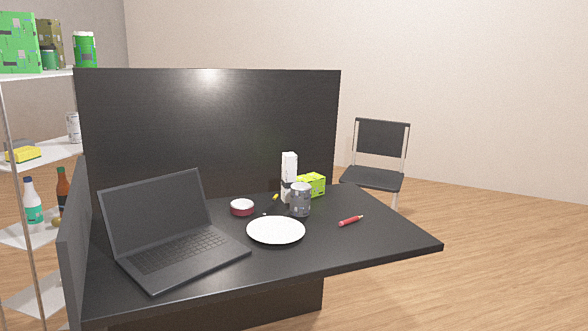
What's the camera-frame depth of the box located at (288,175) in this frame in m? 1.5m
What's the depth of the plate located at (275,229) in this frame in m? 1.3m
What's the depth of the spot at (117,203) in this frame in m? 1.1m
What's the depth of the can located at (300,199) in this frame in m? 1.4m
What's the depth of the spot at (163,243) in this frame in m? 1.2m
